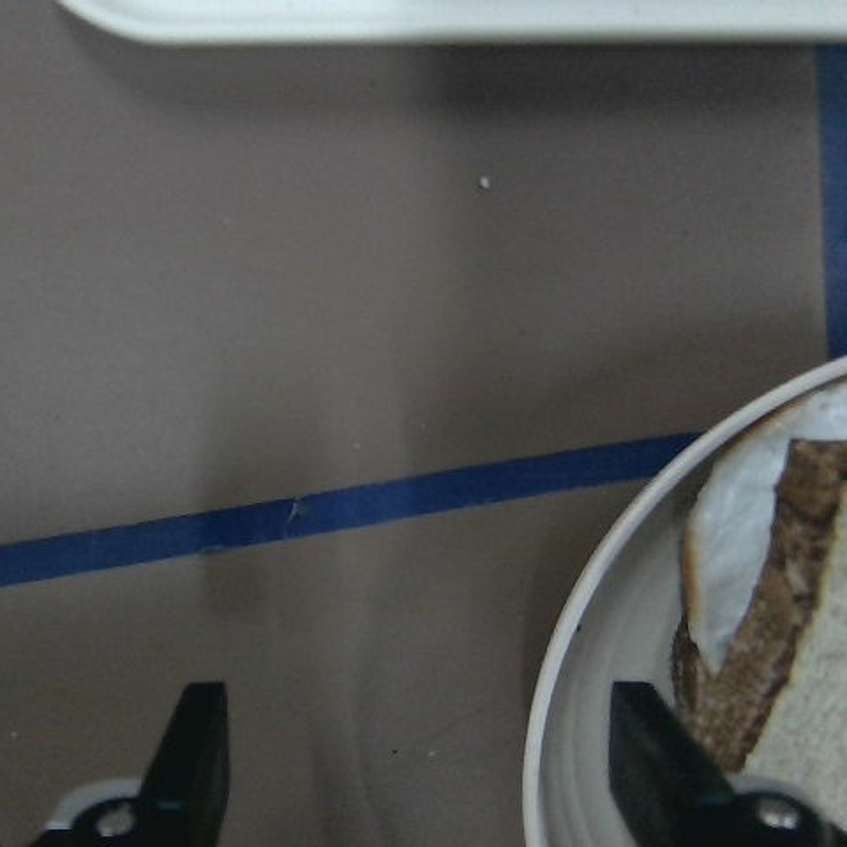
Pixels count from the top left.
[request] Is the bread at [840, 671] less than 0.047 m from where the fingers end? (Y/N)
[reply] N
